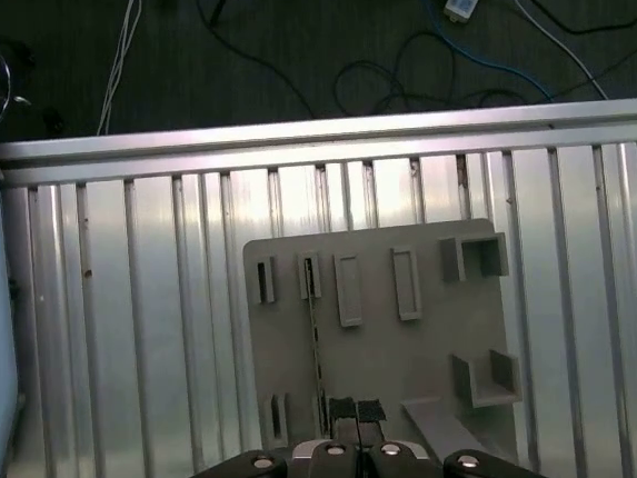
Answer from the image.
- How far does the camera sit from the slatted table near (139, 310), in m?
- 0.37 m
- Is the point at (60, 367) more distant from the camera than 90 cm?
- No
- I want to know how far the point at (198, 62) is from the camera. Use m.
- 1.23 m
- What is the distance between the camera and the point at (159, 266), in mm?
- 366 mm
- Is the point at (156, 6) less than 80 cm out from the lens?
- No
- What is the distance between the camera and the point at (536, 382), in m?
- 0.36 m
